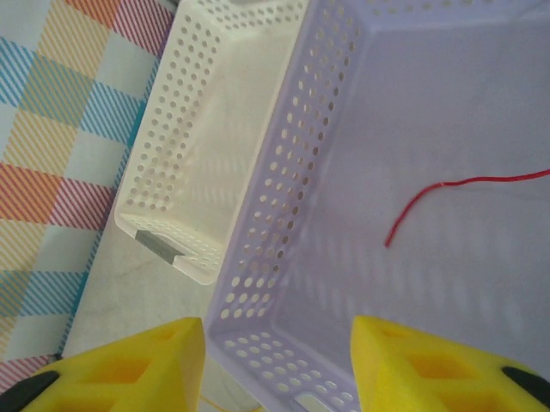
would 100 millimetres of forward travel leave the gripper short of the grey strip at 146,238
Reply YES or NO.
YES
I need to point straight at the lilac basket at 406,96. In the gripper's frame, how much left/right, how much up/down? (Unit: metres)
Shift 0.114 metres to the right and 0.030 metres up.
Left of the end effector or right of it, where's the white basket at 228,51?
From what I can see, left.
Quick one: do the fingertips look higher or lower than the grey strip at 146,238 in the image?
In the image, the fingertips appear lower than the grey strip at 146,238.
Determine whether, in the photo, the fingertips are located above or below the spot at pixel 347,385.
In the photo, the fingertips are above the spot at pixel 347,385.
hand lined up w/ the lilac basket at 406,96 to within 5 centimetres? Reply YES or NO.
NO
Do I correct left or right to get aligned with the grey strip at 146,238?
Left, that's it.
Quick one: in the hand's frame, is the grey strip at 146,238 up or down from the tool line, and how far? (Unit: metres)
In the tool frame, the vertical correction needed to align with the grey strip at 146,238 is 0.116 metres down.
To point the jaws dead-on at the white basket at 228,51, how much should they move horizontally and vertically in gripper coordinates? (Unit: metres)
In the gripper frame, pointing the fingers straight at the white basket at 228,51 calls for a shift of 0.062 metres to the left and 0.060 metres up.
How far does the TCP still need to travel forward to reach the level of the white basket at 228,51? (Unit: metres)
Roughly 0.433 metres ahead of the tips.
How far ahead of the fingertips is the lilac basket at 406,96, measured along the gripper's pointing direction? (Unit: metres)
Roughly 0.236 metres.
